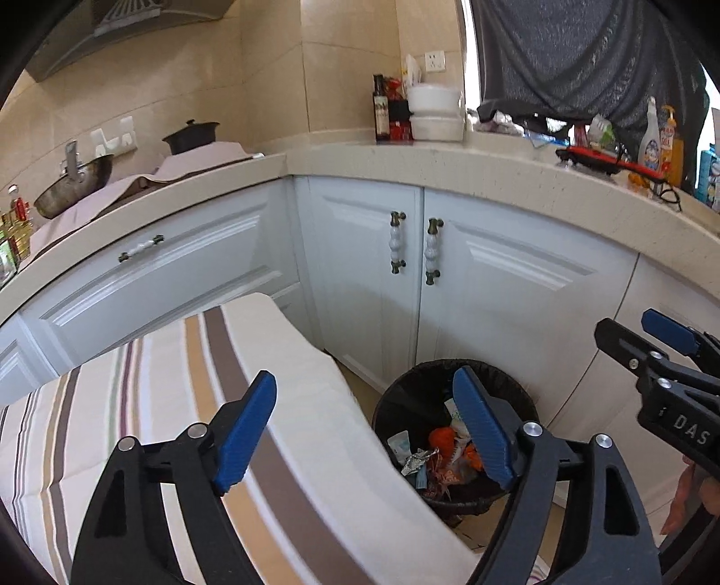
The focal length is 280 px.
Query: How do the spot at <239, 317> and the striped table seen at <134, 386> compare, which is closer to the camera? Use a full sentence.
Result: Of the striped table seen at <134, 386> and the spot at <239, 317>, the one nearer the lens is the striped table seen at <134, 386>.
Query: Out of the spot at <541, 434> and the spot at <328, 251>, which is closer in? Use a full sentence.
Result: Between the spot at <541, 434> and the spot at <328, 251>, the lens is nearest to the spot at <541, 434>.
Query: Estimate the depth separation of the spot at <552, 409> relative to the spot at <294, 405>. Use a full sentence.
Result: Taking the spot at <294, 405> as the reference, the spot at <552, 409> is farther away by 161 millimeters.
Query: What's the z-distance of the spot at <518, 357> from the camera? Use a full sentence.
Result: From the lens, the spot at <518, 357> is about 411 millimeters away.
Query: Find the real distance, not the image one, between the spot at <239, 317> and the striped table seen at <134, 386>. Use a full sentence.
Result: Going straight from the spot at <239, 317> to the striped table seen at <134, 386> covers 173 millimeters.
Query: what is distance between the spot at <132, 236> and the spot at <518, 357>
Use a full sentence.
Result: The spot at <132, 236> and the spot at <518, 357> are 789 millimeters apart.
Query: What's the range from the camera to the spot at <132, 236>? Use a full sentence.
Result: In camera coordinates, the spot at <132, 236> has a depth of 421 millimeters.
